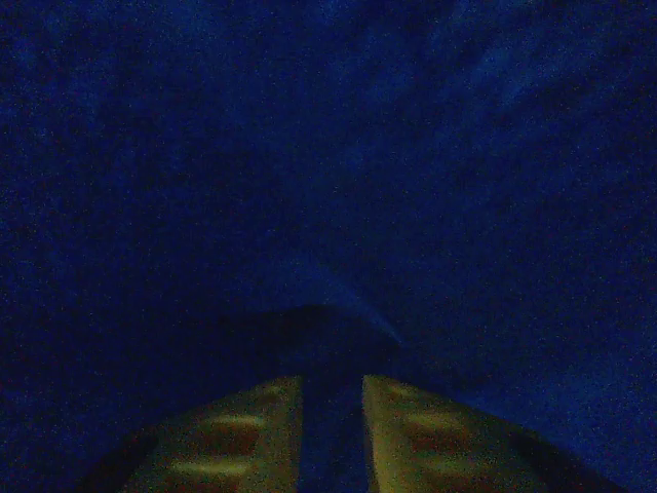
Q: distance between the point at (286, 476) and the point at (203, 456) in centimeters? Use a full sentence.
The real-world distance between the point at (286, 476) and the point at (203, 456) is approximately 1.7 centimetres.
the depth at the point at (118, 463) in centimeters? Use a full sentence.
Measured from the camera, the point at (118, 463) is 5.8 centimetres away.
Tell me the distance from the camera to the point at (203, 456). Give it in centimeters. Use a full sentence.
The depth at the point at (203, 456) is 5.9 centimetres.
